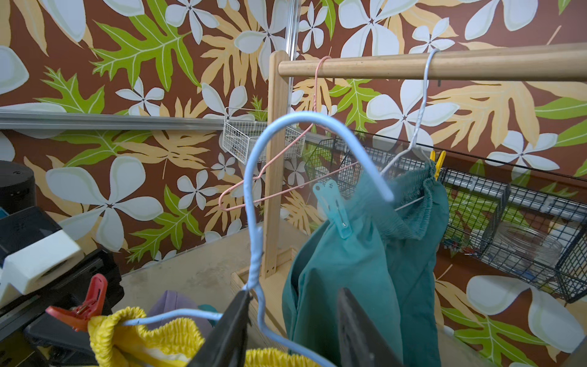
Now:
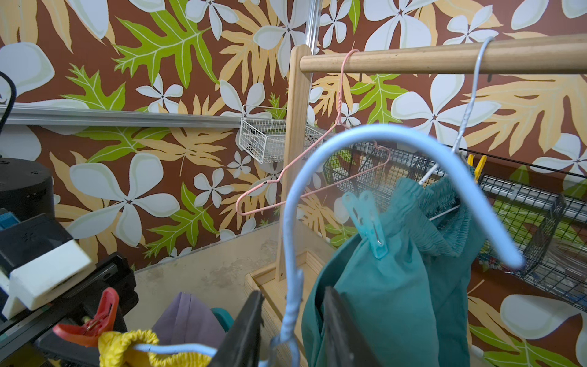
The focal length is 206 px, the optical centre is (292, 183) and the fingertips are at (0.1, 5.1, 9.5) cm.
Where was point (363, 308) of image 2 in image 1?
[330, 281]
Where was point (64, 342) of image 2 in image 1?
[56, 323]
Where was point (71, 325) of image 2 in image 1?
[62, 309]
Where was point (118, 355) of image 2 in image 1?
[109, 328]
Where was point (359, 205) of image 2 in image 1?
[326, 193]
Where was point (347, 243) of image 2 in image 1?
[319, 228]
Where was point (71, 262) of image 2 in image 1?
[61, 248]
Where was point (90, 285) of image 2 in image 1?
[76, 278]
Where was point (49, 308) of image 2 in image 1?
[37, 299]
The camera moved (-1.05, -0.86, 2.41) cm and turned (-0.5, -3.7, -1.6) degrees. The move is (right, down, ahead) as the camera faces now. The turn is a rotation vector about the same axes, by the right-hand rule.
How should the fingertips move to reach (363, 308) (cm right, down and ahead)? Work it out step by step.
Match in image 1: (330, 281)
Lens distortion: small
With the camera's turn undone = (330, 281) rotated by (0.5, 3.7, 1.6) degrees = (341, 281)
Disparity in y = 281 − 308 = -27 px
Pixels from centre = 281 − 183 = 98 px
Depth = (focal length × move down − pixels from centre × move ahead) / disparity = (206 × (-0.86) − 98 × 2.41) / (-27) = (-177.16 − 236.18) / (-27) = -413.34 / (-27) = 15.3 cm
Right of the camera ≈ 5.3 cm
Down from the camera ≈ 8.7 cm
From the fingertips = (right, down, depth) − fingertips = (5.3, 8.7, 15.3) − (0.1, 5.1, 9.5) = (5.2, 3.6, 5.8) cm
Between the fingers? no
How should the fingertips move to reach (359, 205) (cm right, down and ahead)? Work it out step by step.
Match in image 1: (326, 193)
Lens distortion: small
With the camera's turn undone = (326, 193) rotated by (0.5, 3.7, 1.6) degrees = (340, 192)
Disparity in x = 340 − 359 = -19 px
Pixels from centre = 340 − 292 = 48 px
Depth = (focal length × move right − pixels from centre × move ahead) / disparity = (206 × (-1.05) − 48 × 2.41) / (-19) = (-216.3 − 115.68) / (-19) = -331.98 / (-19) = 17.5 cm
Right of the camera = (x − centre x) × depth / focal length = (359 − 292) × 17.5 / 206 = 5.7 cm
Down from the camera = (y − centre y) × depth / focal length = (205 − 183) × 17.5 / 206 = 1.9 cm
From the fingertips = (right, down, depth) − fingertips = (5.7, 1.9, 17.5) − (0.1, 5.1, 9.5) = (5.6, -3.2, 8.0) cm
Between the fingers? no
